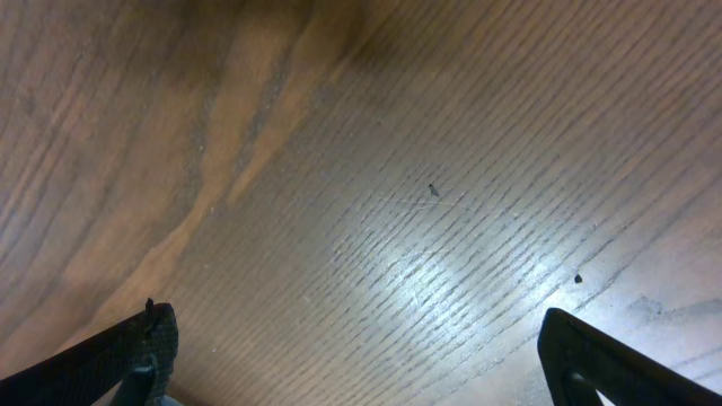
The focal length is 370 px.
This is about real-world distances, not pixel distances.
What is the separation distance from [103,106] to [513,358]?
0.241 metres

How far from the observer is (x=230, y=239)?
0.609 ft

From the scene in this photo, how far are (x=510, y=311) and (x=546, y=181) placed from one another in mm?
70

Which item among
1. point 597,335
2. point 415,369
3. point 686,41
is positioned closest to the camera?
point 597,335

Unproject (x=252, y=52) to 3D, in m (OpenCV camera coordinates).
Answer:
(-0.045, -0.063, 0.154)

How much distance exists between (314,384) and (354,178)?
0.420 ft

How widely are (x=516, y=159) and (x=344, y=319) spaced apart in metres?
0.118

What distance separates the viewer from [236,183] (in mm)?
175

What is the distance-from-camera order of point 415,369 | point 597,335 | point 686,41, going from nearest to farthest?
point 597,335, point 686,41, point 415,369

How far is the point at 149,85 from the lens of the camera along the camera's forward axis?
0.532ft

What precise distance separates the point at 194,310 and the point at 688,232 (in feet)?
0.819

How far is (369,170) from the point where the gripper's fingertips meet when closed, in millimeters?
88

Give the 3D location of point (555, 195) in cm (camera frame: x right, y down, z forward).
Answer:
(9.0, -0.3, 16.5)

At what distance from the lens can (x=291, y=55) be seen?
0.153 metres

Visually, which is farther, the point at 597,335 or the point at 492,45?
the point at 492,45

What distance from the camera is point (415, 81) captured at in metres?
0.153

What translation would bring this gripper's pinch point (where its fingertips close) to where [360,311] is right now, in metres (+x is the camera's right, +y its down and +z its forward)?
(0.002, 0.024, 0.099)

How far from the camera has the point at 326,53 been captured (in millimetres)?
152

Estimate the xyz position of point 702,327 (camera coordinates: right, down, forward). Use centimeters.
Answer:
(17.3, 6.3, 18.2)

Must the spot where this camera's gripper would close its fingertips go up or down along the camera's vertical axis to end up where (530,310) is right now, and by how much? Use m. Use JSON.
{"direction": "down", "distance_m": 0.021}

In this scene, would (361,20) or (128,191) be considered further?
(128,191)

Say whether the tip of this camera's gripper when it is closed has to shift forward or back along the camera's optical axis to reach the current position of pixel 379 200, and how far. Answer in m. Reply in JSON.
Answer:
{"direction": "forward", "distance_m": 0.077}

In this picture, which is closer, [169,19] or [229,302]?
[169,19]

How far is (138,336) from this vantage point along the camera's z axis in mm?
78

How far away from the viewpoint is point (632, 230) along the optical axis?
0.168 meters

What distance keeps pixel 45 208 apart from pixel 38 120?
4.6 cm

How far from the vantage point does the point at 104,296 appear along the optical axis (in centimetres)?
20.4
